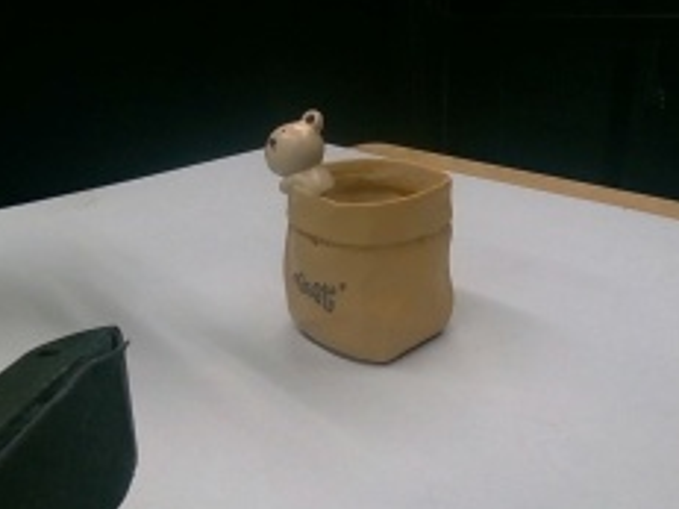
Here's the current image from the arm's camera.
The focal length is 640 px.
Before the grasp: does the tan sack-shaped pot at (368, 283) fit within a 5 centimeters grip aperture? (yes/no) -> No
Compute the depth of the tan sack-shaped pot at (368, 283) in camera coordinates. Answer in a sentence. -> The tan sack-shaped pot at (368, 283) lies at roughly 11.0 inches from the camera.
